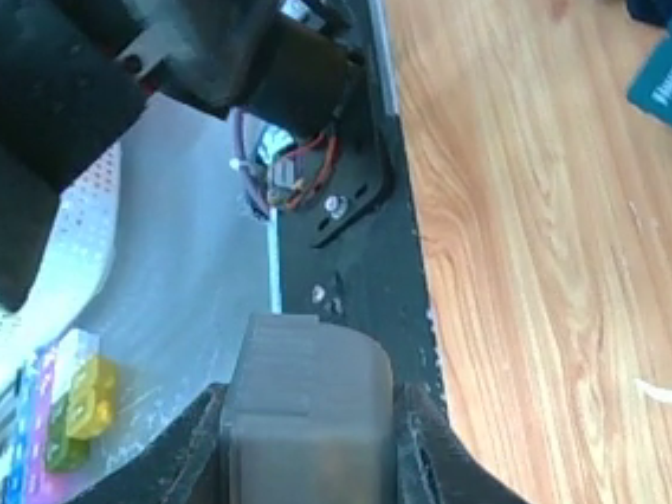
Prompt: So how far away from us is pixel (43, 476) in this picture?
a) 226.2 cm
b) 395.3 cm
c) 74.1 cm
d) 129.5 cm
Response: c

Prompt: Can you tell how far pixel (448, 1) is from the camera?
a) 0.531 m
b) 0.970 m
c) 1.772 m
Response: a

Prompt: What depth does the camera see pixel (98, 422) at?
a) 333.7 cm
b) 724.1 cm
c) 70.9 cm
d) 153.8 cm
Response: c

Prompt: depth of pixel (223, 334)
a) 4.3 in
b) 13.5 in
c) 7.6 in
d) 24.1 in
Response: d

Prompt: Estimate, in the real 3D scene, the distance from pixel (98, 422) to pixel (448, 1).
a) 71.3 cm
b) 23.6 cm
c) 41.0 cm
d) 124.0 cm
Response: c

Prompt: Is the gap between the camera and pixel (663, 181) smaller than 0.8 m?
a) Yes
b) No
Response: a

